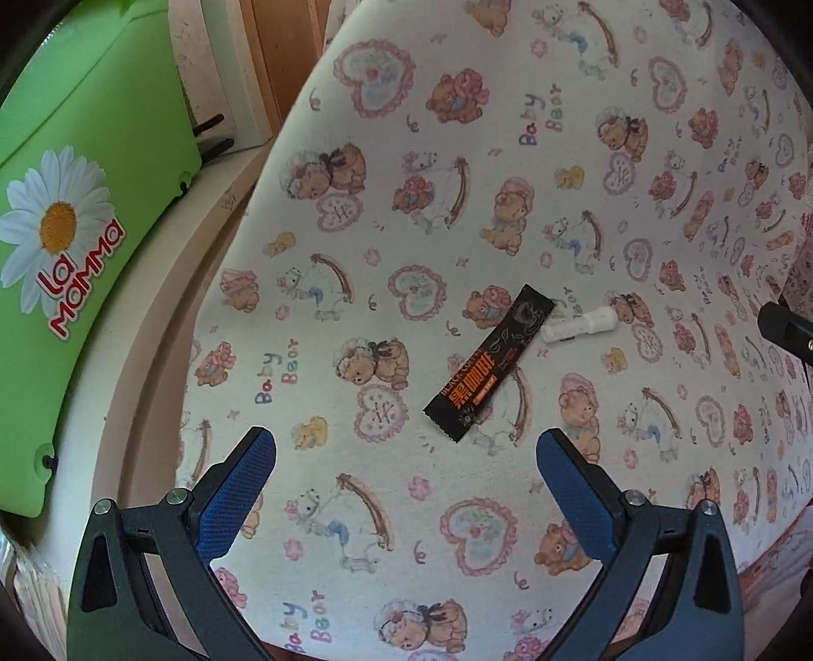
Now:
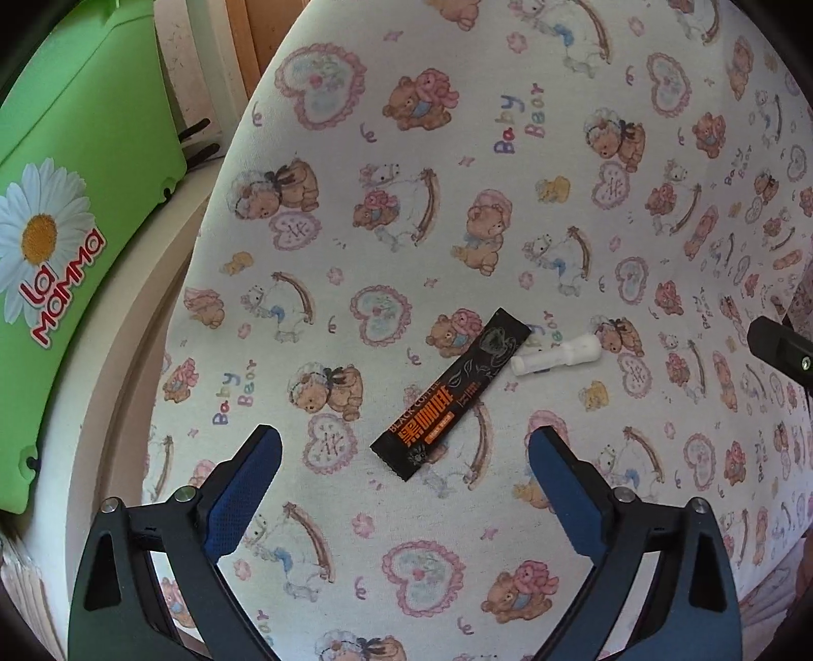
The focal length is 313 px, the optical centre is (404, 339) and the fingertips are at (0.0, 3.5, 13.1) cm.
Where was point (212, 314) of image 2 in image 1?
[245, 298]
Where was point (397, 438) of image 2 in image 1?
[448, 401]
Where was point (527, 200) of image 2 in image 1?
[547, 186]
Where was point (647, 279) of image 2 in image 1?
[652, 259]
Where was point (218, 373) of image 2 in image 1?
[258, 354]
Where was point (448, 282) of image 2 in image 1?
[478, 261]
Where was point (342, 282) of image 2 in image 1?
[379, 263]
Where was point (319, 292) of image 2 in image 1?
[356, 272]
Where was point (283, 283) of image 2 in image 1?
[321, 265]
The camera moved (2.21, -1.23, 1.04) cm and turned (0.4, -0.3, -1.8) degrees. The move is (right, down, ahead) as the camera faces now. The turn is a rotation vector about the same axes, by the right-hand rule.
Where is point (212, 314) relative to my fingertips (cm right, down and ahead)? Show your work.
Same point in image 1: (245, 298)
Lens distortion: too large to triangulate
Depth: about 16.5 cm
Right of the camera: about -11.8 cm
Down from the camera: about -1.5 cm
From the fingertips = (right, down, depth) - fingertips = (-11.8, -1.5, 16.5) - (0.0, 3.5, 13.1) = (-11.8, -5.0, 3.4) cm
Is that point where the fingertips would close? no
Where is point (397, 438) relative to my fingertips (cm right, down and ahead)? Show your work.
Same point in image 1: (448, 401)
Lens distortion: small
Corrected for the turn = (448, 401) rotated by (-0.4, 0.3, 1.8) degrees = (448, 405)
Shift in x = 448 - 397 = 51 px
Pixels from centre = 448 - 404 = 44 px
Depth = (focal length * move right - pixels from centre * move ahead) / shift = (313 * 2.21 - 44 * 1.04) / 51 = (691.73 - 45.76) / 51 = 645.97 / 51 = 12.7 cm
Right of the camera: about -0.3 cm
Down from the camera: about 4.2 cm
From the fingertips = (right, down, depth) - fingertips = (-0.3, 4.2, 12.7) - (0.0, 3.5, 13.1) = (-0.3, 0.7, -0.4) cm
Is that point where the fingertips would close? yes
